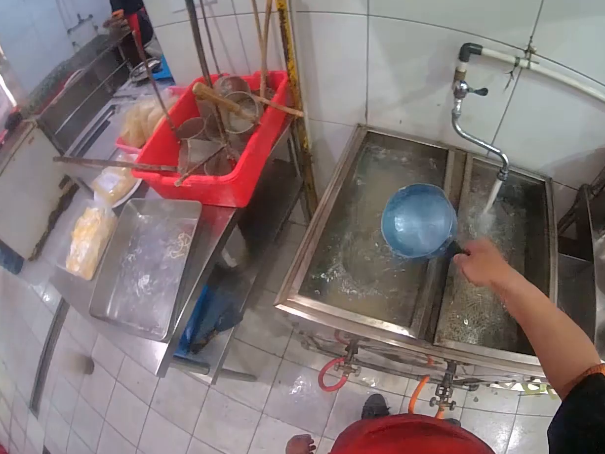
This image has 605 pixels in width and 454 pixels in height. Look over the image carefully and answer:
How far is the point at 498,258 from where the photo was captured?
0.399 meters

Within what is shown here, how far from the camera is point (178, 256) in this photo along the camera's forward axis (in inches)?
28.95

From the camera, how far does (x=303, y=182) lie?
1196 mm

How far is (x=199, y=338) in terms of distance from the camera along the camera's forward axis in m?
0.919

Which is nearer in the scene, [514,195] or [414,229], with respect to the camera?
[414,229]

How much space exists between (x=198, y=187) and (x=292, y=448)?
2.175ft

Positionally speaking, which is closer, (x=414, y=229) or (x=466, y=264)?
(x=466, y=264)

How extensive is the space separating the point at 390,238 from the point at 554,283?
44.8 cm

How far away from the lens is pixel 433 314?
58.7 cm

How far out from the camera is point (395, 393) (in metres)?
1.164

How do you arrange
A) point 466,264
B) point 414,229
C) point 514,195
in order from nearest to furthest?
point 466,264 → point 414,229 → point 514,195

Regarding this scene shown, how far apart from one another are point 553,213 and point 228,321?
104.9cm

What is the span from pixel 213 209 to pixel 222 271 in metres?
0.298

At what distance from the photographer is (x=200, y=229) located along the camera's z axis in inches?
28.26

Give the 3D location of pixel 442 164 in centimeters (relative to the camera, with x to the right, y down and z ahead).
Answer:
(41.7, -19.2, 83.5)

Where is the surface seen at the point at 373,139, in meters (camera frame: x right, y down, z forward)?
(0.212, -0.271, 0.890)

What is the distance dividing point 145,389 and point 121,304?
1.036 m

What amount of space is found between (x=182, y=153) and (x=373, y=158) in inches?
22.15

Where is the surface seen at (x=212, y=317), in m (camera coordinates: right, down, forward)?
(-0.301, 0.293, 0.939)

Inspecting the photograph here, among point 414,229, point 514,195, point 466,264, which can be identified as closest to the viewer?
point 466,264

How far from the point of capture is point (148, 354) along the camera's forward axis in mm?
607

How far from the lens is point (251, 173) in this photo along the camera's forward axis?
2.417ft
